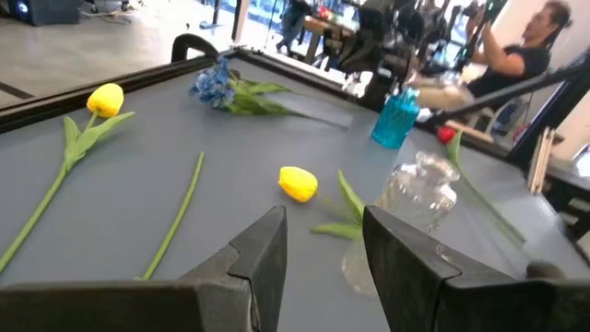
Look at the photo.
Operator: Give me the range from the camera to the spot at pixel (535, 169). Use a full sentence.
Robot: Looking through the camera, the spot at pixel (535, 169) is about 24.5 in away.
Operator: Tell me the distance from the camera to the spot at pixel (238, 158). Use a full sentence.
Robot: The estimated depth of the spot at pixel (238, 158) from the camera is 15.4 in.
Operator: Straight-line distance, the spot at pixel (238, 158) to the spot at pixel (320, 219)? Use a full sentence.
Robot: The distance separating the spot at pixel (238, 158) and the spot at pixel (320, 219) is roughly 5.3 in.
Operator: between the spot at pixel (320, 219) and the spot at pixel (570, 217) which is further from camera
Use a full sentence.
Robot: Given the spot at pixel (320, 219) and the spot at pixel (570, 217), the farther one from the lens is the spot at pixel (570, 217).
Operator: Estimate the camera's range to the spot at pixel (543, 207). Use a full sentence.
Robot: The distance from the camera to the spot at pixel (543, 207) is 21.7 in.
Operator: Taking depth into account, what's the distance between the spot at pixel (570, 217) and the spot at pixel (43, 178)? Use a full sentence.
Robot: The actual distance between the spot at pixel (570, 217) and the spot at pixel (43, 178) is close to 38.7 in.
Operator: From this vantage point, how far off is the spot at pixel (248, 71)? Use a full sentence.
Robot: The camera depth at the spot at pixel (248, 71) is 26.9 in.
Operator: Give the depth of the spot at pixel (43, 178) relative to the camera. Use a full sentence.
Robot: Relative to the camera, the spot at pixel (43, 178) sits at a depth of 10.7 in.
